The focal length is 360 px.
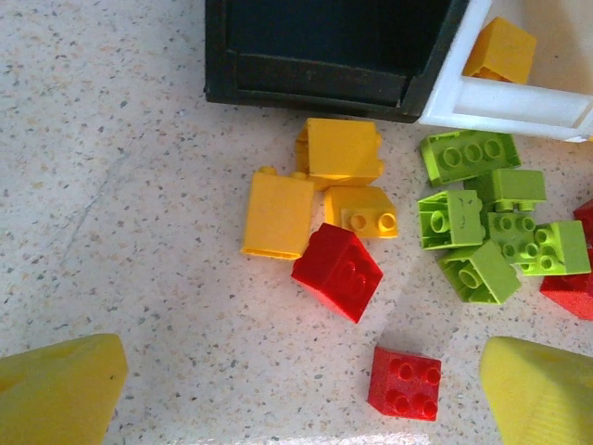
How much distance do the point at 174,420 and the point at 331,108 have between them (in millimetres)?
182

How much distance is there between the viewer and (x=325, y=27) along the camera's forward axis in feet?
0.764

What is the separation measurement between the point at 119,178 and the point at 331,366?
0.509 feet

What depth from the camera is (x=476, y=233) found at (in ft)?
0.652

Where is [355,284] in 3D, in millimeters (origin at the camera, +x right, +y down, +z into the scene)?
(30, 32, 186)

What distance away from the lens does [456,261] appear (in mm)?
217

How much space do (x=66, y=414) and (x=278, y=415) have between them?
140 mm

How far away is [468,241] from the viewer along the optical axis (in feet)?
0.644

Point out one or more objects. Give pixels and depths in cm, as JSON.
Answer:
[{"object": "black container", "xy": [324, 47], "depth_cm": 23.0}]

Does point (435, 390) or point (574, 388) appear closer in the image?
point (574, 388)

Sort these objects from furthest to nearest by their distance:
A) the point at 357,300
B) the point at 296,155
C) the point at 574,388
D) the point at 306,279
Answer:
the point at 296,155 > the point at 357,300 > the point at 306,279 > the point at 574,388

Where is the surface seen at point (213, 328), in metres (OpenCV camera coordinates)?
(-0.044, 0.057, 0.191)

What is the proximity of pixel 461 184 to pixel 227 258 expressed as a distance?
15.9 centimetres

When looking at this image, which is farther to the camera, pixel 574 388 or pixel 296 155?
pixel 296 155

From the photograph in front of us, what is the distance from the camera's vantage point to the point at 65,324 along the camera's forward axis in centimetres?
17.7

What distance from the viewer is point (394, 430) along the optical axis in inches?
7.99

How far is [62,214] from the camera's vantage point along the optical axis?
18.5 cm

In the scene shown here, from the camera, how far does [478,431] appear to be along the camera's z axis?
0.701ft
